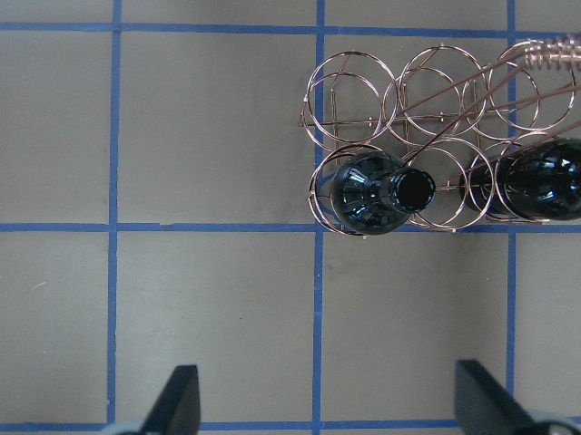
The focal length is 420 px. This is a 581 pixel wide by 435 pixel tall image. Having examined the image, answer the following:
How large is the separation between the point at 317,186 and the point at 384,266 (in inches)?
5.04

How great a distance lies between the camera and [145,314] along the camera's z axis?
0.50 meters

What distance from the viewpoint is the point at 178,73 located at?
50.0 cm

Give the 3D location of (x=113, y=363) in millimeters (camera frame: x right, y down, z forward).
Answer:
(-217, 177, 497)

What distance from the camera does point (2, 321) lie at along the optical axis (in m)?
0.49

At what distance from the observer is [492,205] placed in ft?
1.43

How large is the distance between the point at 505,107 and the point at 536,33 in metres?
0.10

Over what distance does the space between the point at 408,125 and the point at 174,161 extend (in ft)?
0.94

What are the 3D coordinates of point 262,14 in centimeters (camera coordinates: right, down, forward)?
(-4.0, -24.2, 50.4)

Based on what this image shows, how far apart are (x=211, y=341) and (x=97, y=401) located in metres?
0.15

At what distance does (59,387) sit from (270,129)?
39.7 centimetres

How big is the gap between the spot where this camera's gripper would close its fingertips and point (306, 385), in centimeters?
37.6

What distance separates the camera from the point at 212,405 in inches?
19.74

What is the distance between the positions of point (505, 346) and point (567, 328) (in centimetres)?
8.3

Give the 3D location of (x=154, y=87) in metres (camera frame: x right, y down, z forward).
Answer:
(-0.168, -0.152, 0.499)

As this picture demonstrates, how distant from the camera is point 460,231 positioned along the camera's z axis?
0.51 metres

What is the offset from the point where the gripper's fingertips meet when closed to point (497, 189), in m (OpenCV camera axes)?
(0.181, -0.084, 0.240)

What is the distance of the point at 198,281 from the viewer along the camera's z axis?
0.50 metres

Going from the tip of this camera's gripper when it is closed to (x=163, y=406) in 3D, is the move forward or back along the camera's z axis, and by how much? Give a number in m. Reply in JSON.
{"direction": "back", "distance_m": 0.044}

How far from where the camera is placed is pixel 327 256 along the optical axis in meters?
0.51

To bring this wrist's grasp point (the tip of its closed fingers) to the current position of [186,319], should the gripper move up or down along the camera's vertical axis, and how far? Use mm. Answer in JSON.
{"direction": "down", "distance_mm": 65}

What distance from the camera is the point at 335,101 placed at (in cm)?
50.8
